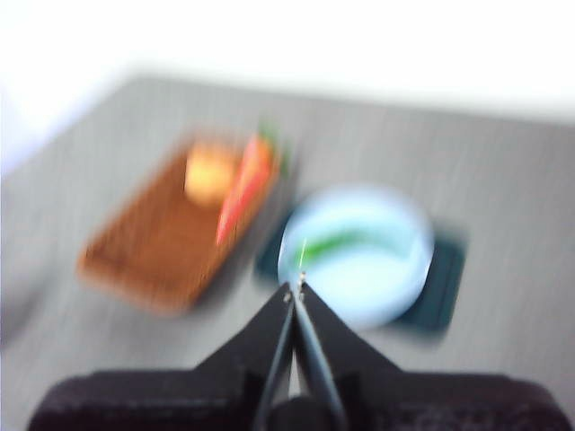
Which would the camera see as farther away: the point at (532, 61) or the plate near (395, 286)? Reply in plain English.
Between the plate near (395, 286) and the point at (532, 61), the one that lies farther from the camera is the point at (532, 61).
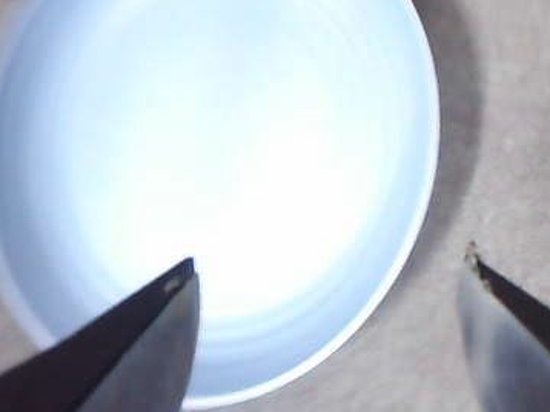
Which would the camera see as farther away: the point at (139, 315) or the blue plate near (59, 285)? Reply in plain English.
Between the blue plate near (59, 285) and the point at (139, 315), the one that lies farther from the camera is the blue plate near (59, 285).
